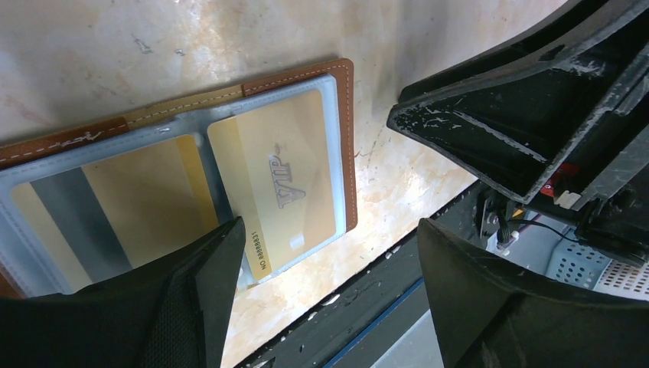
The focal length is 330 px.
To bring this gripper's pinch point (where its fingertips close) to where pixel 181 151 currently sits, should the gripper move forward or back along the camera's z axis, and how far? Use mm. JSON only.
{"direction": "back", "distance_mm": 25}

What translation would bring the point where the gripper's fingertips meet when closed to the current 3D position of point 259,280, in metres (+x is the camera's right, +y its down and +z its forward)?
(-0.038, 0.032, 0.025)

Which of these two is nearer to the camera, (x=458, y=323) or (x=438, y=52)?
(x=458, y=323)

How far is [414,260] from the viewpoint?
0.291 meters

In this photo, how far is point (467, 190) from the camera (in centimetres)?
31.6

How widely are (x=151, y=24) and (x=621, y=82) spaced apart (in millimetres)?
161

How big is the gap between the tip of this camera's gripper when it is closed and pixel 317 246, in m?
0.047

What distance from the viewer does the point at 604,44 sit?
11.6 centimetres

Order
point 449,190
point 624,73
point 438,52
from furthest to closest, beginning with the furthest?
point 449,190, point 438,52, point 624,73

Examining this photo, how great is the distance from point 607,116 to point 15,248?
0.702ft

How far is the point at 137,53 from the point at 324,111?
0.079 metres

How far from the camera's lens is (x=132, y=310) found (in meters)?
0.066

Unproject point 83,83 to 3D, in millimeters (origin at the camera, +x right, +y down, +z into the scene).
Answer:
(-78, -32, 103)

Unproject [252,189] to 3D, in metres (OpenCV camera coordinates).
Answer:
(-0.035, 0.003, 0.149)

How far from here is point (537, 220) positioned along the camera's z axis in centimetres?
44.8

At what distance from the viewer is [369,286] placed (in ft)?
0.858

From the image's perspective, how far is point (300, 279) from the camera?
207 mm

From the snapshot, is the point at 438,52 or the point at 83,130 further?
the point at 438,52

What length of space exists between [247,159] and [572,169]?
143mm

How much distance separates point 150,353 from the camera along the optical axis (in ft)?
0.237

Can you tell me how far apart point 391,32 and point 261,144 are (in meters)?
0.097

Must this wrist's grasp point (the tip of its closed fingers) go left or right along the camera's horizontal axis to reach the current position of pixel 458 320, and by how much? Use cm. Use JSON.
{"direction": "right", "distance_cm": 4.0}

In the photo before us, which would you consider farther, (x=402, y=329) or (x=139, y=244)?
(x=402, y=329)

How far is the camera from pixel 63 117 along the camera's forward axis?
0.339ft

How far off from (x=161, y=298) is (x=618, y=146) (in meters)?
0.165

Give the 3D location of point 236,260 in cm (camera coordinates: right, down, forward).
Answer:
(-3.8, 3.1, 13.3)

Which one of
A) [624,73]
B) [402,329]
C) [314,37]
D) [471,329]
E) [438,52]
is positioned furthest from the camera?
[402,329]
